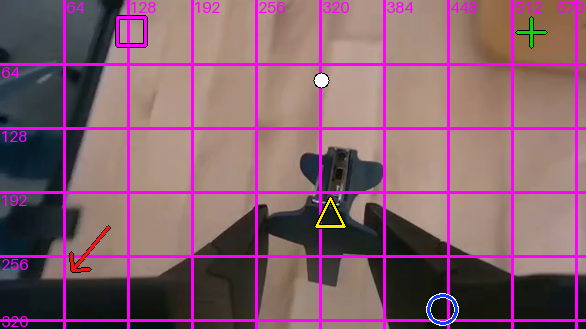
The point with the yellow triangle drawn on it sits 9 cm from the camera.
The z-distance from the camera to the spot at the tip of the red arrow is 22 cm.
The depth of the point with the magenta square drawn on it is 27 cm.
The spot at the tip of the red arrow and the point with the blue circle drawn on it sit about 26 cm from each other.
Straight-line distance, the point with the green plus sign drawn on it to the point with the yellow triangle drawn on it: 24 cm.
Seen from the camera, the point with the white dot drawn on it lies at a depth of 23 cm.
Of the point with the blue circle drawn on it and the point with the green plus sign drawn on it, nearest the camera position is the point with the blue circle drawn on it.
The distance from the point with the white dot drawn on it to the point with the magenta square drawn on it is 18 cm.
